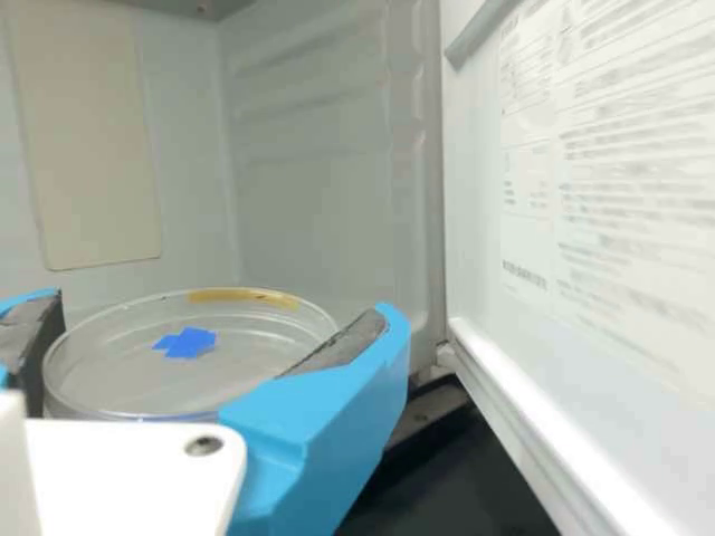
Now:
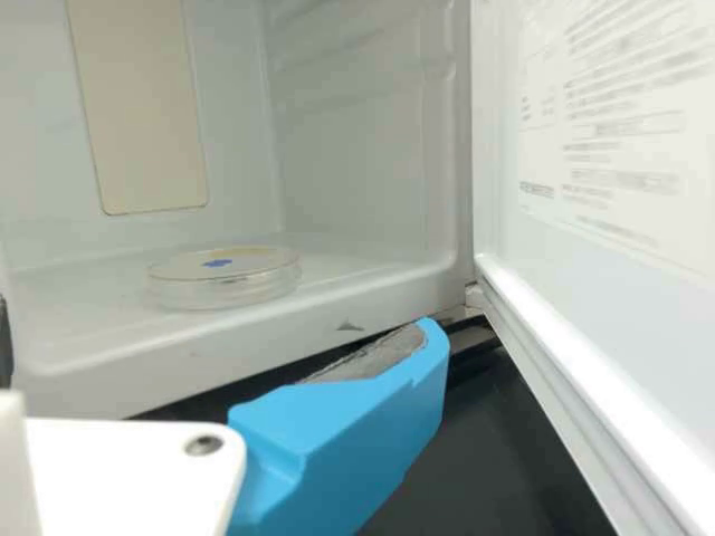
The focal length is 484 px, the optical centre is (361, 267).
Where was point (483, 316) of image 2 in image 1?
[454, 375]
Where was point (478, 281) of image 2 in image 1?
[450, 342]
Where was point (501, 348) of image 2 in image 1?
[475, 410]
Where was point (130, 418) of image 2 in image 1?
hidden
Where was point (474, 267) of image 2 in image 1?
[446, 328]
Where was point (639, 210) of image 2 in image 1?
[659, 333]
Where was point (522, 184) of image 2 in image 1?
[505, 264]
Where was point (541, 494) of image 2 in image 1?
out of view
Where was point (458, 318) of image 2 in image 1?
[429, 378]
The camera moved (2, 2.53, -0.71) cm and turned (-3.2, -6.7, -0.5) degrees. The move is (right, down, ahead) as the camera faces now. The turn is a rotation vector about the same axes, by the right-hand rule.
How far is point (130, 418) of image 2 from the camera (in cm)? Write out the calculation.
In image 1: hidden, so can't triangulate
Depth by eye ≈ 23.3 cm
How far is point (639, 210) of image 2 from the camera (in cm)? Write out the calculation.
In image 1: (659, 333)
Lens distortion: small
Without the rotation = (659, 333) rotated by (3.2, 6.7, 0.5) degrees = (741, 313)
Shift in y = 313 − 210 = 103 px
Pixels from centre = 313 − 267 = 46 px
Depth = (focal length × move down − pixels from centre × move ahead) / shift = (484 × 2.53 − 46 × (-0.71)) / 103 = (1224.52 − (-32.66)) / 103 = 1257.18 / 103 = 12.2 cm
